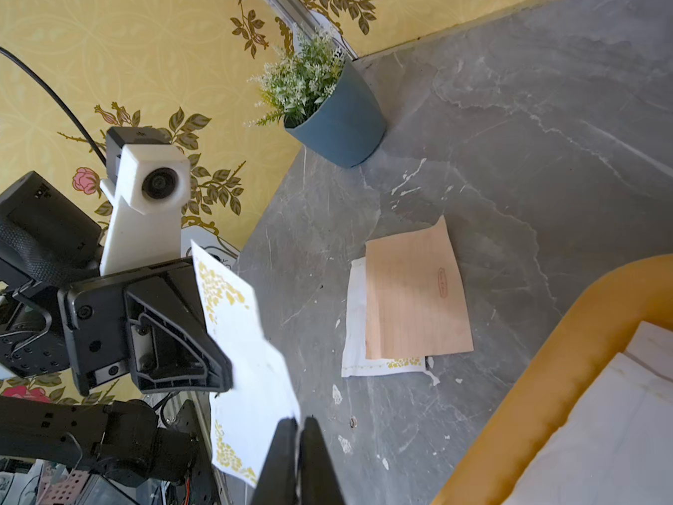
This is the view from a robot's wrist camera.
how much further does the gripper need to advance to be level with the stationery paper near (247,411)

Around 2.0 inches

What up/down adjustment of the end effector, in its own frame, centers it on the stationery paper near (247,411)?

2.1 inches down

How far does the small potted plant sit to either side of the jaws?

1.1 inches to the right

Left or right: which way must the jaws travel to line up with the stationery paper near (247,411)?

Left

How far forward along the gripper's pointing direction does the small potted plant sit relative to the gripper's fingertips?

Around 17.2 inches

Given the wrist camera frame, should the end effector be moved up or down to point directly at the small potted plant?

Up

